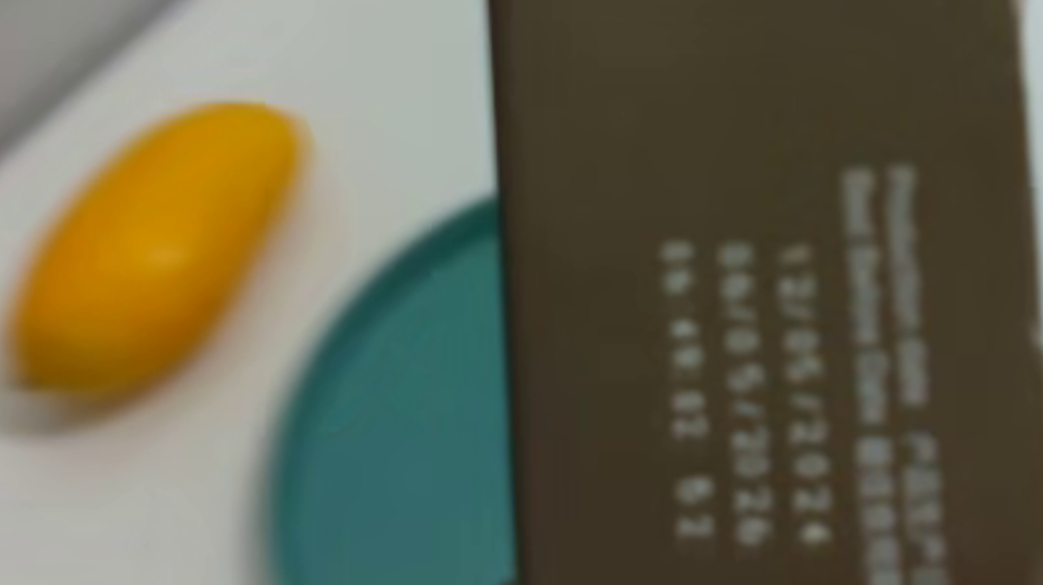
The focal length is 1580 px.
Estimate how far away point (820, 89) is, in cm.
9.2
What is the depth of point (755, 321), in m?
0.091
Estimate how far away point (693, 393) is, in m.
0.091
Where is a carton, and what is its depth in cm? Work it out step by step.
Position in the image: (768, 201)
Opposite edges: (506, 242), (1031, 212)
Apparent size = √((1031 − 506)² + (242 − 212)²) = 526 px
Actual size ≈ 3.1 cm
Distance from the camera = focal length × actual size / apparent size = 1580 × 3.1 / 526 = 9.3 cm
